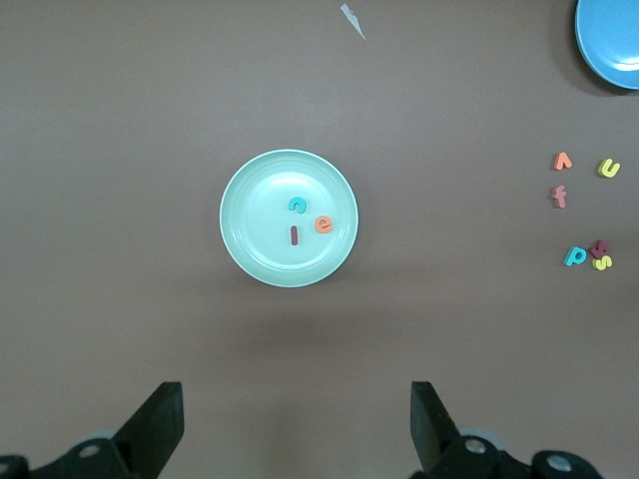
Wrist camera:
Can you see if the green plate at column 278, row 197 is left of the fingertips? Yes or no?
yes
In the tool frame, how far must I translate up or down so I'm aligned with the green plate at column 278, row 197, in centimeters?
Move 9.5 centimeters up.
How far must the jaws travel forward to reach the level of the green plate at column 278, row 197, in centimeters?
The green plate at column 278, row 197: 40.8 centimeters.
